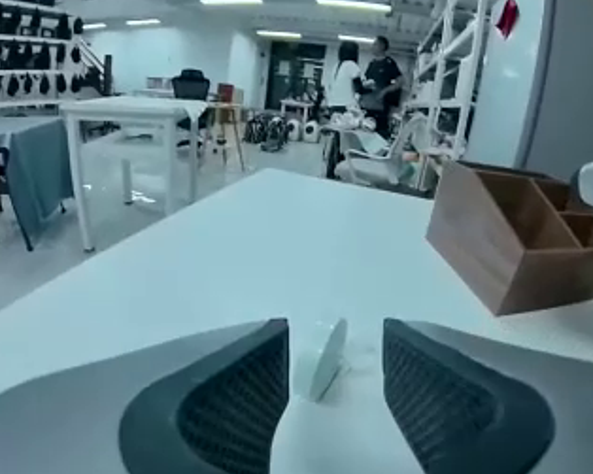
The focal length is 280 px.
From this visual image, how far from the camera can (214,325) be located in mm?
223

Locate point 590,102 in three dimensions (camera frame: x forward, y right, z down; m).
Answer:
(0.619, 1.030, -0.428)

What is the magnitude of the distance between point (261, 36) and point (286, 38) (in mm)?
429

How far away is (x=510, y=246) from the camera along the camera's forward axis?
21.5 centimetres

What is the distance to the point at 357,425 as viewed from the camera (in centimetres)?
15.7

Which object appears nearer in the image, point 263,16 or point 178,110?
point 178,110

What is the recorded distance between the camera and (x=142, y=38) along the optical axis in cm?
415.2

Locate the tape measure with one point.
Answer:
(325,355)

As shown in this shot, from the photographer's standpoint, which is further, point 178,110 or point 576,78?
point 178,110

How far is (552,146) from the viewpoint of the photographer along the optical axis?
731 millimetres

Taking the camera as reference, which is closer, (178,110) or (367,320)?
(367,320)

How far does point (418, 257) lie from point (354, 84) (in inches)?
104.61

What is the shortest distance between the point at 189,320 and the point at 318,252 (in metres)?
0.16

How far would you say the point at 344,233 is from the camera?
38.0 centimetres

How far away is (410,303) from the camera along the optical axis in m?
0.26

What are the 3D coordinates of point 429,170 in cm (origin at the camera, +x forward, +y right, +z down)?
(179.4, 91.6, -43.8)

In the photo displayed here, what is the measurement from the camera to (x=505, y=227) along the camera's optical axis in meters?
0.22

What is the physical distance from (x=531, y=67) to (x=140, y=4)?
233.23 inches
